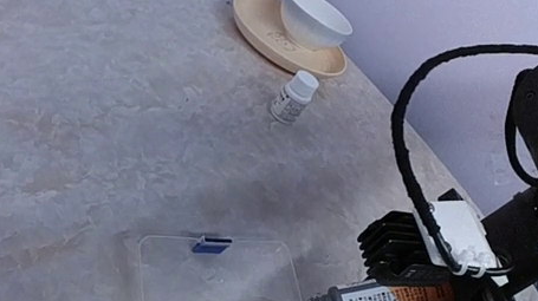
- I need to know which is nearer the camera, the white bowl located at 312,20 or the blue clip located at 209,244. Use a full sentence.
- In the comparison between the white bowl located at 312,20 and the blue clip located at 209,244, the closer to the camera is the blue clip.
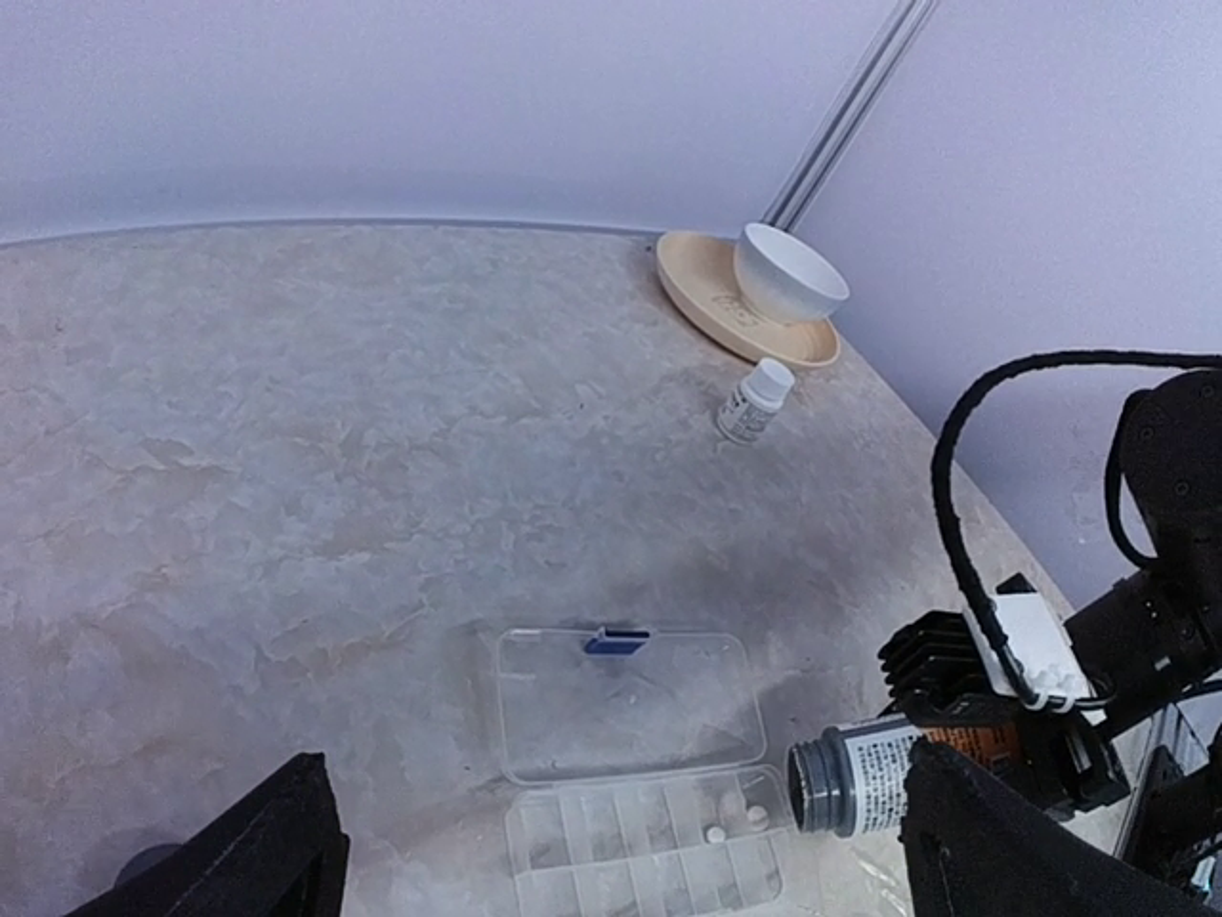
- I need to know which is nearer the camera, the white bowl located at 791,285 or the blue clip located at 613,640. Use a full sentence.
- In the comparison between the white bowl located at 791,285 and the blue clip located at 613,640, the closer to the camera is the blue clip.
